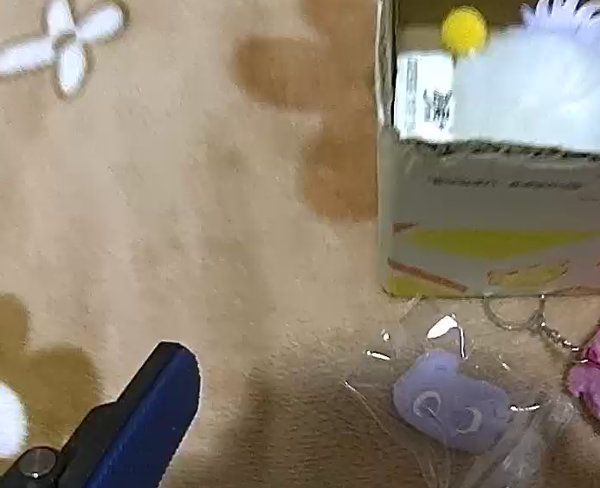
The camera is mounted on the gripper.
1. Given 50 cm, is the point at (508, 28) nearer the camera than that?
yes
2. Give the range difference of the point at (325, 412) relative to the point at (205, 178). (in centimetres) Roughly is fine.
approx. -4 cm
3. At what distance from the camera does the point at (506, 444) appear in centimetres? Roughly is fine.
approx. 17 cm
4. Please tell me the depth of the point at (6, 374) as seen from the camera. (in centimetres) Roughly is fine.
approx. 21 cm
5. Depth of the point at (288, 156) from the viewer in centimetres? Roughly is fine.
approx. 23 cm
